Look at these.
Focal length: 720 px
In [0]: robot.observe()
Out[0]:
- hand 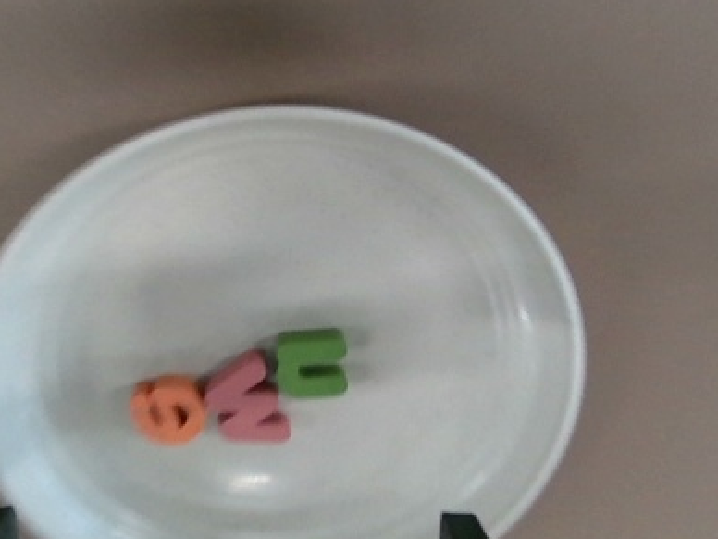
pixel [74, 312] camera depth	22.9 centimetres
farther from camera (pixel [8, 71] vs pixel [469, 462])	pixel [469, 462]
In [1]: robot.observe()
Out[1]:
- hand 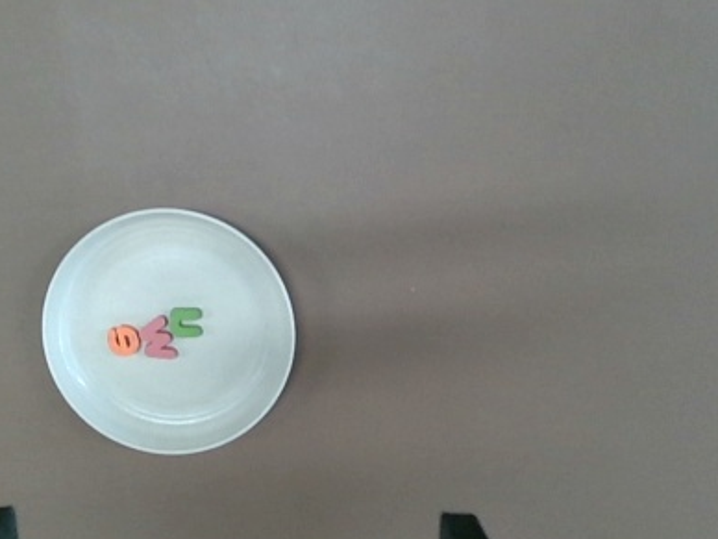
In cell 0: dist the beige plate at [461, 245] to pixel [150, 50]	11.4 centimetres
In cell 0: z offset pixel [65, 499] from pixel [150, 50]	4.3 centimetres
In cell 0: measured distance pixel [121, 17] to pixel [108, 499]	17.1 centimetres
